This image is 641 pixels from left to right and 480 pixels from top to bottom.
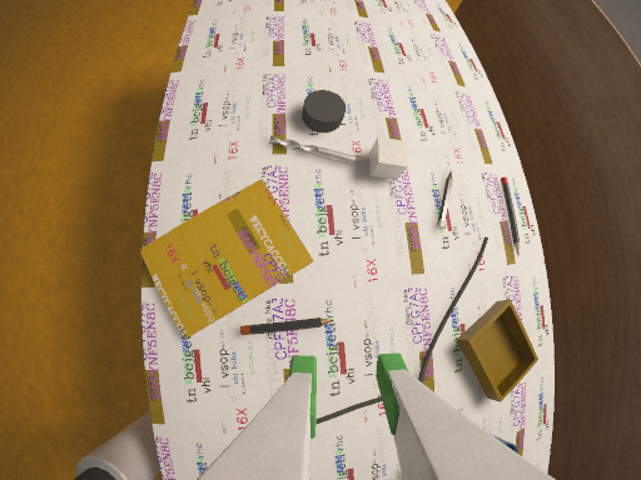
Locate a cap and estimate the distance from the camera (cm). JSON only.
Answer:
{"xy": [323, 110], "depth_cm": 38.3}

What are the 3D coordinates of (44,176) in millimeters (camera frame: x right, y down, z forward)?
(-1408, -322, 1096)

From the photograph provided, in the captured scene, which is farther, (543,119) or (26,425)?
(26,425)

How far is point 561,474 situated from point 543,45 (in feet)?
3.50

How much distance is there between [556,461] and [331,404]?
706 mm

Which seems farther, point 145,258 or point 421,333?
point 421,333

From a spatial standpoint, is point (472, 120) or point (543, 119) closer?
point (472, 120)

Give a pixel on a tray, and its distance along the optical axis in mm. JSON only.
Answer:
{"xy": [498, 350], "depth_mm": 362}

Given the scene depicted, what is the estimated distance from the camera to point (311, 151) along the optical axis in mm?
387

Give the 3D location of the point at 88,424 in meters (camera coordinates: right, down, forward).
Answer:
(-0.991, 0.788, 0.876)

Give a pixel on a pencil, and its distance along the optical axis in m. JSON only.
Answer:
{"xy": [283, 326], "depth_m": 0.326}

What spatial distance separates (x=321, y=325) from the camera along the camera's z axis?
0.33m

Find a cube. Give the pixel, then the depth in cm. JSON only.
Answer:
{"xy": [388, 158], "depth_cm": 36.6}

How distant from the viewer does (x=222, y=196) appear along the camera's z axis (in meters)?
0.36

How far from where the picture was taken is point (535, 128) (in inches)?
23.84

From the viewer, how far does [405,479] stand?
0.218ft

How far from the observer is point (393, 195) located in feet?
1.30

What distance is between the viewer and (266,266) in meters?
0.34

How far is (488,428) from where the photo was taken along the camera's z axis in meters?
0.34

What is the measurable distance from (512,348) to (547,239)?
15.54 inches

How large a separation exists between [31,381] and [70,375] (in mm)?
279

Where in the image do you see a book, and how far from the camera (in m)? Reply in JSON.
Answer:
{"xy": [224, 258], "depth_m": 0.336}
